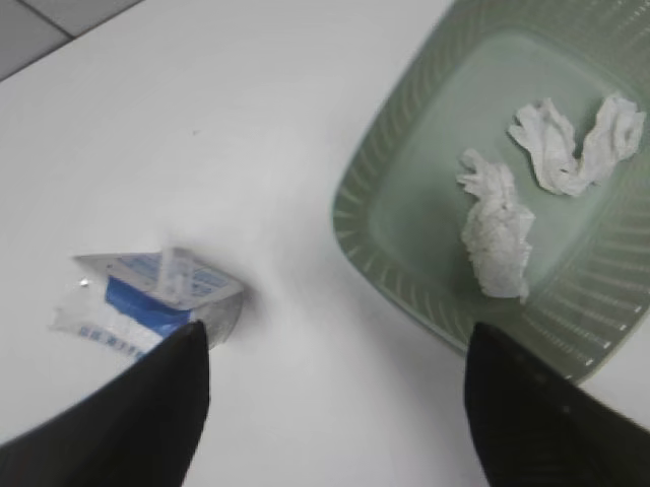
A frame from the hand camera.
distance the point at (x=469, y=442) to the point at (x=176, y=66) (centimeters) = 31.8
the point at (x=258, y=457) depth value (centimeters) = 32.5
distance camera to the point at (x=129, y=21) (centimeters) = 35.2
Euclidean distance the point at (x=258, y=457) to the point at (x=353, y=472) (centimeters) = 6.2
